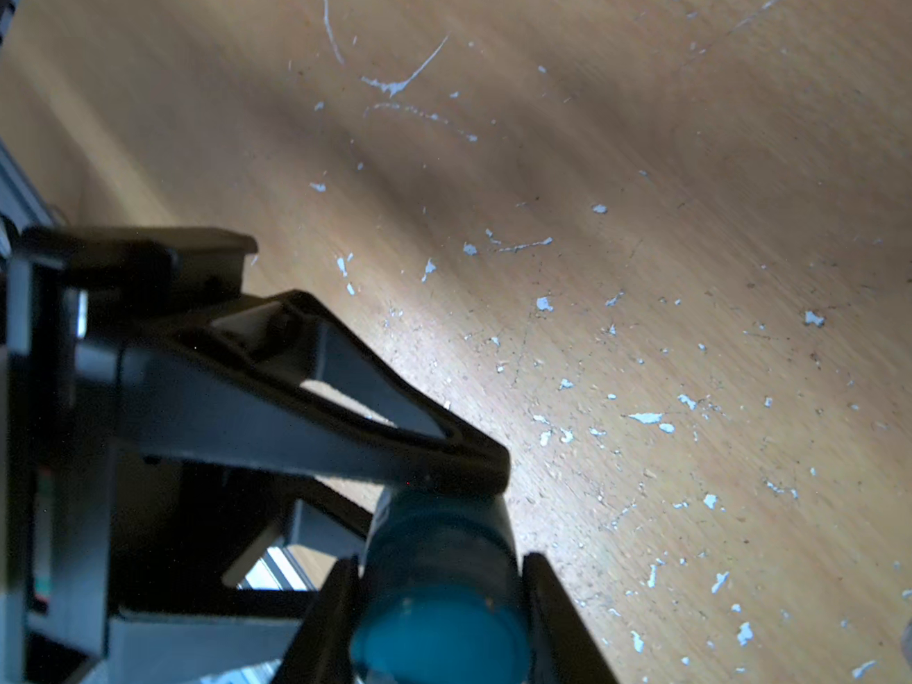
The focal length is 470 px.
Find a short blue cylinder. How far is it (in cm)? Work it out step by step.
Location: (439, 632)
Edge pixels: (365, 602), (525, 613)
Apparent size = √((525 - 365)² + (613 - 602)²) = 160 px
True size ≈ 2.7 cm
Depth = focal length × true size / apparent size = 470 × 2.7 / 160 = 7.9 cm
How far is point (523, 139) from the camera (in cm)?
24.6
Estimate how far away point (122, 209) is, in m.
0.355
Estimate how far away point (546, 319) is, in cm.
24.8
